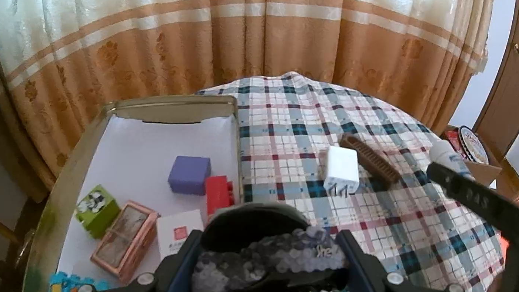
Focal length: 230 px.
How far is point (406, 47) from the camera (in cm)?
58.9
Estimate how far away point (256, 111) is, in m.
0.339
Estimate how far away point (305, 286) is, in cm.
8.4
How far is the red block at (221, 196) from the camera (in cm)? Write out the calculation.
Physical size ≈ 2.4 cm
Edge pixels: (206, 197), (233, 196)
Size in pixels = √((233 − 206)² + (197 − 196)²) = 27 px
Depth = focal length × physical size / size in pixels = 230 × 2.4 / 27 = 20.4 cm
